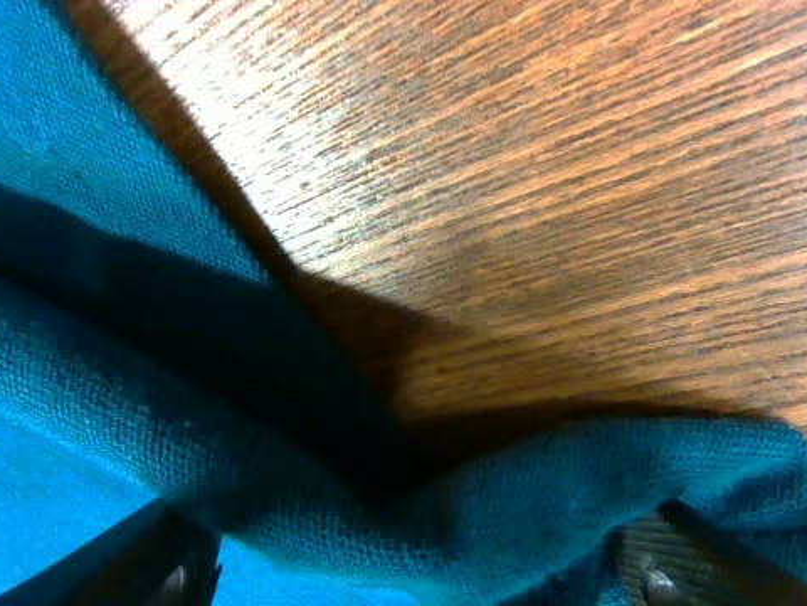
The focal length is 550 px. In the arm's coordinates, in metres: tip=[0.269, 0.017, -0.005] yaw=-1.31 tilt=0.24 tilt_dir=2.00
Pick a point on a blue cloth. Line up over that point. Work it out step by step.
Blue cloth: pixel (121, 377)
Where the gripper would land: (427, 502)
Offset right in the picture ≈ -0.046 m
Offset up in the picture ≈ 0.027 m
Picture right, in the arm's axes = (cos(yaw), sin(yaw)) = (cos(-1.31), sin(-1.31)) = (0.258, -0.966)
Picture up, in the arm's axes = (-sin(yaw), cos(yaw)) = (0.966, 0.258)
Move = offset right × picture right + offset up × picture up = -0.046 × (0.258, -0.966) + 0.027 × (0.966, 0.258) = (0.014, 0.051) m
New position = tip + move = (0.269, 0.017) + (0.014, 0.051) = (0.283, 0.068) m
Distance to move = √(0.014² + 0.051²) = 0.053 m
Lined up already (within 0.02 m)? 0.053 ≥ 0.02, so no
